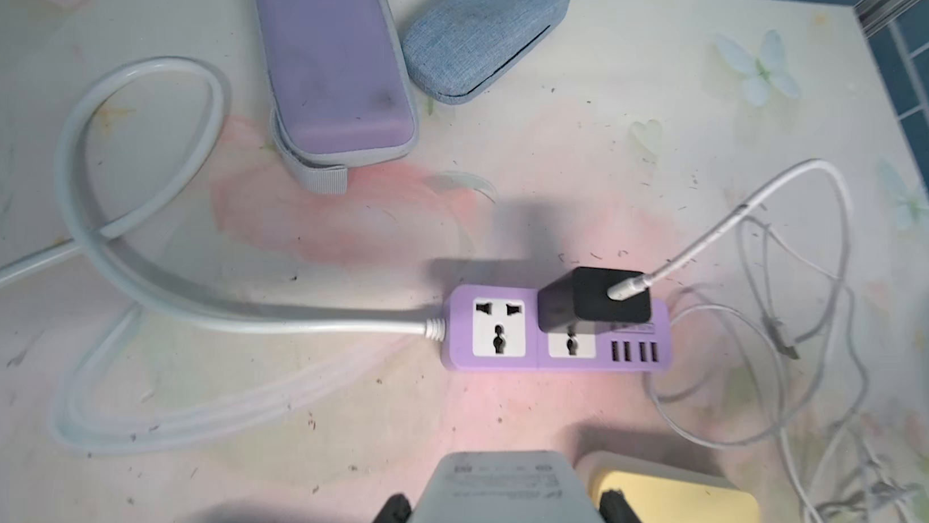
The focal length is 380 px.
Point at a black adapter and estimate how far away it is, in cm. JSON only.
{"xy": [571, 301], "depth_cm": 20.2}
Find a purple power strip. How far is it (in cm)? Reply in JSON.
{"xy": [632, 348], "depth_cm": 26.0}
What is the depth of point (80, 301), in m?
0.198
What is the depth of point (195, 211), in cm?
22.2
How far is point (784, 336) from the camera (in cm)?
34.7
